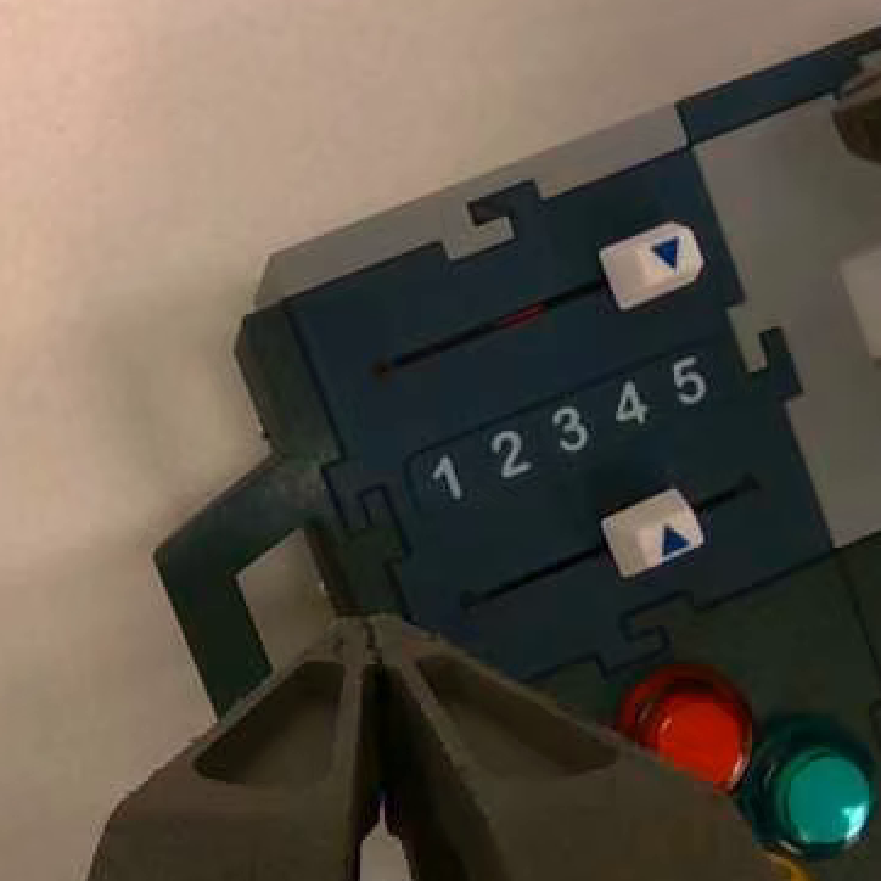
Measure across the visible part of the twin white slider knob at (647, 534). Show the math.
Actual size ≈ 2.0 cm
Opposite edges: (609, 551), (696, 513)
Size in the image = √((696 − 609)² + (551 − 513)²) = 95 px
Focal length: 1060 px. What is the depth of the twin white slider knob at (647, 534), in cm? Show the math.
Distance from the camera = focal length × actual size ÷ size in the image = 1060 × 2.0 ÷ 95 = 22.3 cm
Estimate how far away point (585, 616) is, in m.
0.24
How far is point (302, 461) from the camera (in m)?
0.23
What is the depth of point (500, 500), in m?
0.24
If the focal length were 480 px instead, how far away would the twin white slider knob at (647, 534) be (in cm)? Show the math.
Distance from the camera = focal length × actual size ÷ size in the image = 480 × 2.0 ÷ 95 = 10.1 cm
